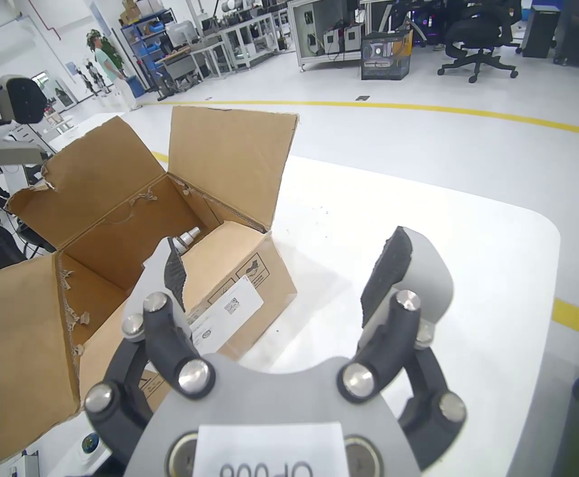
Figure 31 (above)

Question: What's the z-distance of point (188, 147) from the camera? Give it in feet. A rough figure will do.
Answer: About 1 foot.

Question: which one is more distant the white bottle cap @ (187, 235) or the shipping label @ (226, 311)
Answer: The white bottle cap.

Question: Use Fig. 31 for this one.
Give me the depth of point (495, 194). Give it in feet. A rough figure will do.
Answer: About 3 feet.

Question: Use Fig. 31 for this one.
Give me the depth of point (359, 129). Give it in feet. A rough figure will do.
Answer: About 6 feet.

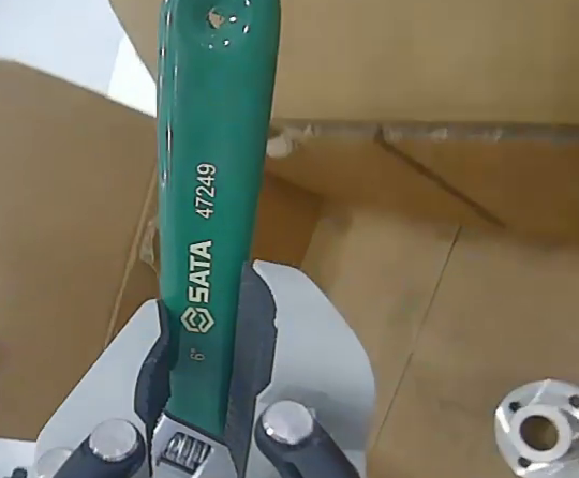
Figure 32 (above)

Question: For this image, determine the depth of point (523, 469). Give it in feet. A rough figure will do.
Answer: About 1 foot.

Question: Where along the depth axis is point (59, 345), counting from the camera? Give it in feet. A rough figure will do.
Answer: About 1 foot.

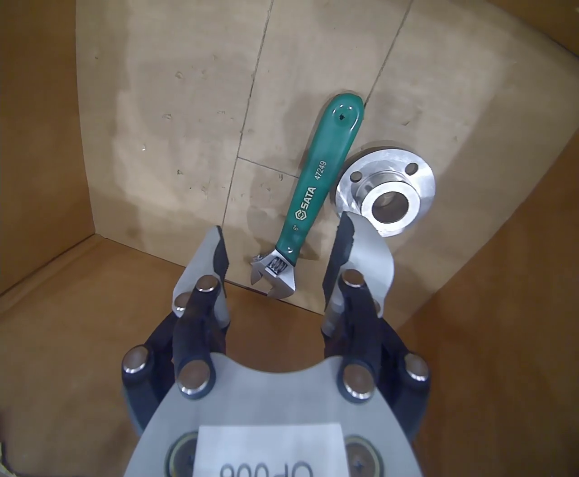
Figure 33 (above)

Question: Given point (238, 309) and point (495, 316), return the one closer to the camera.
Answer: Point (495, 316).

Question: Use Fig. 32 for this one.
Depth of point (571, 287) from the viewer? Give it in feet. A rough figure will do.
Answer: About 1 foot.

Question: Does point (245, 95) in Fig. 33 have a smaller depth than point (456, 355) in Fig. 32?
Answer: Yes.

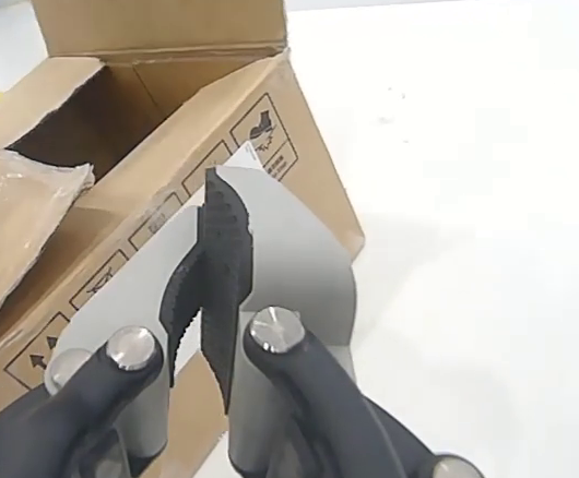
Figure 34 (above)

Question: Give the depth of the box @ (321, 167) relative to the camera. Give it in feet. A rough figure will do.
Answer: About 1 foot.

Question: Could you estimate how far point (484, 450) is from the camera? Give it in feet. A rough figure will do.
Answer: About 1 foot.

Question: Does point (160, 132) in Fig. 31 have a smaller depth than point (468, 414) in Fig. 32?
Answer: No.

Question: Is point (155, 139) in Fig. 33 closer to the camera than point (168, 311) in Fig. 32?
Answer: No.

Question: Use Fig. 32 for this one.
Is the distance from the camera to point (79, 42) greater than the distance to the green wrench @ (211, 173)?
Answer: Yes.

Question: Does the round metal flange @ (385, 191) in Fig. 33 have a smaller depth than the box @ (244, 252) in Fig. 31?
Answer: Yes.

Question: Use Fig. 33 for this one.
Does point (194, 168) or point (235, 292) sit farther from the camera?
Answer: Point (235, 292).

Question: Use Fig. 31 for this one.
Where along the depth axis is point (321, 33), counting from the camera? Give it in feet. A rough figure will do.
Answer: About 9 feet.

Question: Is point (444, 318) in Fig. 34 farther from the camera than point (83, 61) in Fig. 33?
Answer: Yes.

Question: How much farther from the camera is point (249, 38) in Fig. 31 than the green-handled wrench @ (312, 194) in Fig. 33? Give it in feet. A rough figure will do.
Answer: 13 feet.

